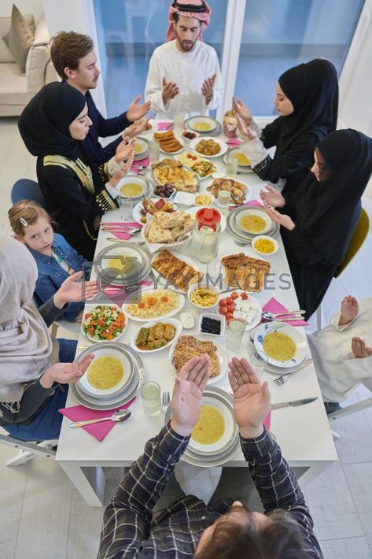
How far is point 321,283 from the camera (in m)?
2.26

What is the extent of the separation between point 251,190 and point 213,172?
0.30 meters

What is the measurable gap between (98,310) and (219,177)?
1.29 meters

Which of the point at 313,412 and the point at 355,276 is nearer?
the point at 313,412

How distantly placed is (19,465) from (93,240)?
1.40 meters

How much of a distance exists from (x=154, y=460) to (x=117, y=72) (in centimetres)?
471

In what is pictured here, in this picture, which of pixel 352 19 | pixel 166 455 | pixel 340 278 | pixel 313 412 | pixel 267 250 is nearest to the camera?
pixel 166 455

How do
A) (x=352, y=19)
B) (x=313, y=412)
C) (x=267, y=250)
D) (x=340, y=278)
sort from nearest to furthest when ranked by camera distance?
(x=313, y=412) → (x=267, y=250) → (x=340, y=278) → (x=352, y=19)

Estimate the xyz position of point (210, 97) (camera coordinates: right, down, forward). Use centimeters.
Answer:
(21, -157, 315)

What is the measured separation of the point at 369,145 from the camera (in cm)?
179

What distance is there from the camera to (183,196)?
229 cm

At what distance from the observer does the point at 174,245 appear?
76.7 inches

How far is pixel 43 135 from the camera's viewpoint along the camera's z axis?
1.99 m

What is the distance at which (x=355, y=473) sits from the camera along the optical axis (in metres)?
2.12

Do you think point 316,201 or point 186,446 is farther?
point 316,201

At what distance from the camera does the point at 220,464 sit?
1.32 metres

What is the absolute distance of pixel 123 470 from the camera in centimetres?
202

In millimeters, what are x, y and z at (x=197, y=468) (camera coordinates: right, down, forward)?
(44, 755, 1460)

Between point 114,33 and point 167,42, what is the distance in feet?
4.87

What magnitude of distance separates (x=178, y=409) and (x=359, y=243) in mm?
1495

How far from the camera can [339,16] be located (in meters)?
4.20

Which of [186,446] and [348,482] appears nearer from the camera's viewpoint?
[186,446]

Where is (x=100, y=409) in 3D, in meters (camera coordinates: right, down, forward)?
(-0.33, 0.50, 1.41)
